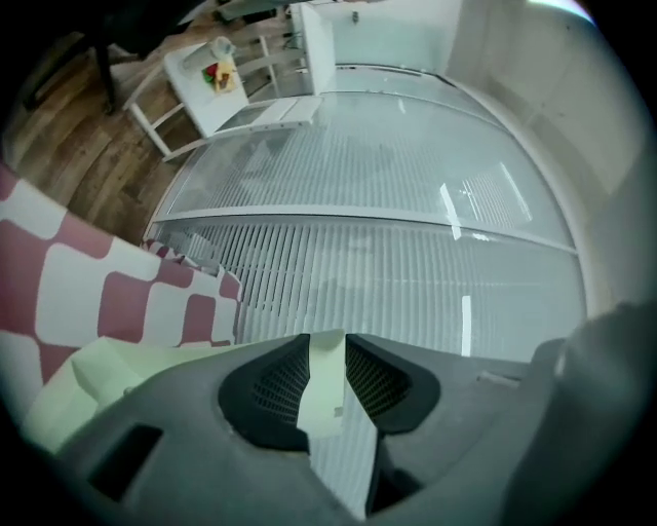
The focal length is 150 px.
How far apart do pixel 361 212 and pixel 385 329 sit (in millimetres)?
305

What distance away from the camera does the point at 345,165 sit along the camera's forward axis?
1.577 feet

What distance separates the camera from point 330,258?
391mm

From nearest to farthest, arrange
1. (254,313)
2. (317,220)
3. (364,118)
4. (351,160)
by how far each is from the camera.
(254,313) < (317,220) < (351,160) < (364,118)

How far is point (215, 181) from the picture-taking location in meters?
0.52

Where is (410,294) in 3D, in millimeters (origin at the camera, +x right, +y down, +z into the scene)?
(195, 81, 345)

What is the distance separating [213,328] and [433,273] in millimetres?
517

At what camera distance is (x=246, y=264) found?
40.4cm

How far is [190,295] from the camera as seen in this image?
0.668ft

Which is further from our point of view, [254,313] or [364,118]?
[364,118]

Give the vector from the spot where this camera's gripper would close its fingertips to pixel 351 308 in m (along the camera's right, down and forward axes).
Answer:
(0.044, 0.058, 0.238)

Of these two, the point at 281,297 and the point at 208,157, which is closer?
the point at 281,297

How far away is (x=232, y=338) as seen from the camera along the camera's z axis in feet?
1.00

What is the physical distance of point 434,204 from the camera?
0.41 metres

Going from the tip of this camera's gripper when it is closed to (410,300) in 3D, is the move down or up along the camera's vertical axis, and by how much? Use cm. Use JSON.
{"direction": "down", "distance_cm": 4.2}

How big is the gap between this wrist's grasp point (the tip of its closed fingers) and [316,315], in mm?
254

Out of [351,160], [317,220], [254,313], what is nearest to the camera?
[254,313]

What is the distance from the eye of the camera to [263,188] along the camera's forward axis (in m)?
0.48

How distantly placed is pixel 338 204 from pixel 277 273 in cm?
25.4

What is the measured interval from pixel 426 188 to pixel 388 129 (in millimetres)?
382

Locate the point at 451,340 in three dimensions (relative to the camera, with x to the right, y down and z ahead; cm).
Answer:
(29.8, 19.6, 29.7)

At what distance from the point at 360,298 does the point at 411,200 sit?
32.4 cm

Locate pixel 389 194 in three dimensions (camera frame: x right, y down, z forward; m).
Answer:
(0.181, -0.199, 0.428)

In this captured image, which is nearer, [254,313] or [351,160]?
[254,313]

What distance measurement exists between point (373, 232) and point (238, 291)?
372 millimetres

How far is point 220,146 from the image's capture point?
0.61m

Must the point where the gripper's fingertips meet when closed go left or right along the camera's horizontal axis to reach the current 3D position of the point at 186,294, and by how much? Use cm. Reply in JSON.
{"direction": "left", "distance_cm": 23.9}
